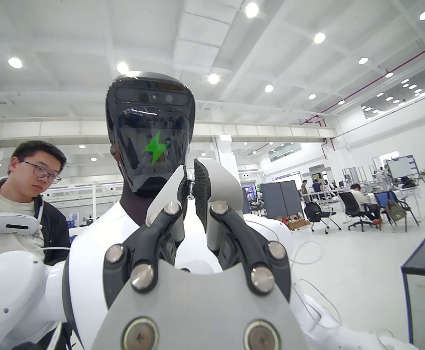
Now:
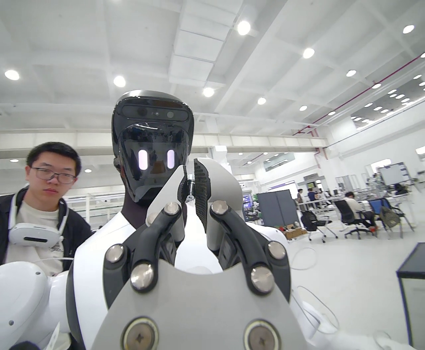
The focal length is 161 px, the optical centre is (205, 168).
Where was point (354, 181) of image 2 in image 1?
[361, 173]
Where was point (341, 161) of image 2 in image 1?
[349, 153]
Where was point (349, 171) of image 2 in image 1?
[356, 163]
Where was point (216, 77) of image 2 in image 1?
[222, 63]
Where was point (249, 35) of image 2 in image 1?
[257, 18]
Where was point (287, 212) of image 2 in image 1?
[291, 203]
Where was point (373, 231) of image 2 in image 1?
[377, 224]
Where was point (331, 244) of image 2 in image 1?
[334, 235]
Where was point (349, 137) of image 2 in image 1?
[358, 128]
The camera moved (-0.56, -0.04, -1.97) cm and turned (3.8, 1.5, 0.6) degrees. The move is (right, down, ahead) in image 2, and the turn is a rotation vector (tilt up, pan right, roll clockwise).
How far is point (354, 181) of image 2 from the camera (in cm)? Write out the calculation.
Same point in image 1: (361, 173)
Lens distortion: too large to triangulate
Depth by eye ~ 540.4 cm
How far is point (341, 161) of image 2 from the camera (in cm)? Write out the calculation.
Same point in image 1: (349, 153)
Lens distortion: too large to triangulate
Depth by eye ~ 596.9 cm
